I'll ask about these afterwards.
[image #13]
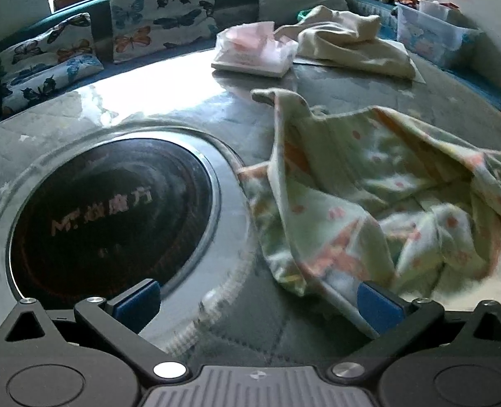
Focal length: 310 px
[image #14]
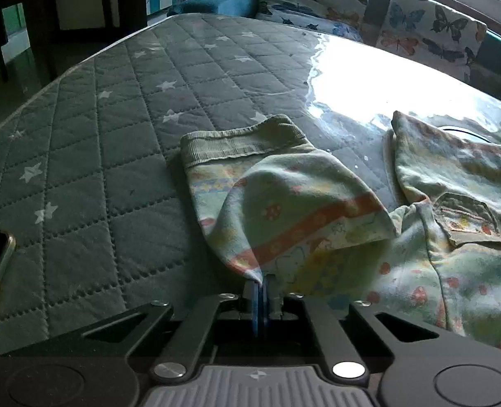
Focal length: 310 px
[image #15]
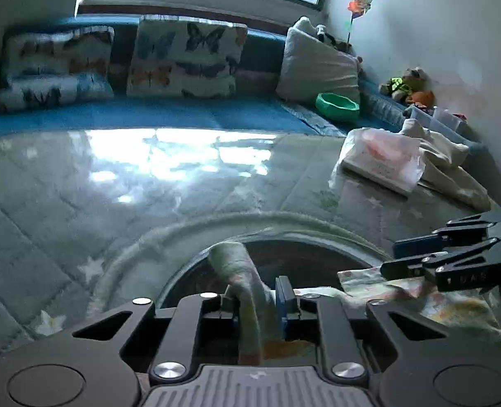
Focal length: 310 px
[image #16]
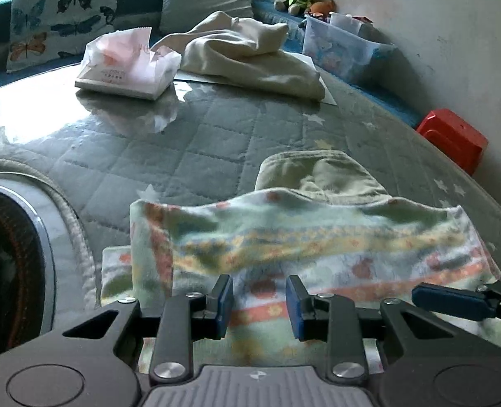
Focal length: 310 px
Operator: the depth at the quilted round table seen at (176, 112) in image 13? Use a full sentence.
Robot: The quilted round table seen at (176, 112) in image 13 sits 380 millimetres from the camera.
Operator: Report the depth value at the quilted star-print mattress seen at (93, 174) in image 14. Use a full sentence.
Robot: The distance from the camera to the quilted star-print mattress seen at (93, 174) in image 14 is 235 millimetres.
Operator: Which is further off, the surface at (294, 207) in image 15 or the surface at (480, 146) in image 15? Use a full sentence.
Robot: Seen from the camera, of the surface at (294, 207) in image 15 and the surface at (480, 146) in image 15 the further one is the surface at (480, 146) in image 15.
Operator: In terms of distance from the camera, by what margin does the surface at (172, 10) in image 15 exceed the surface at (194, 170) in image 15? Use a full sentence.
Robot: The surface at (172, 10) in image 15 is more remote from the camera than the surface at (194, 170) in image 15 by 1372 millimetres.
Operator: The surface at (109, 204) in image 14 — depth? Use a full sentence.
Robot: In camera coordinates, the surface at (109, 204) in image 14 has a depth of 215 millimetres.
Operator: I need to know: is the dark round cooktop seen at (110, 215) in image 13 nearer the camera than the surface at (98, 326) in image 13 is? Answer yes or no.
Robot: No
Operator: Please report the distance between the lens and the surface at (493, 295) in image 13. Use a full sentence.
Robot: The surface at (493, 295) in image 13 appears at a camera distance of 150 millimetres.
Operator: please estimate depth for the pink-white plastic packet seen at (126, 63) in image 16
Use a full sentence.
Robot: The pink-white plastic packet seen at (126, 63) in image 16 has a depth from the camera of 309 millimetres.
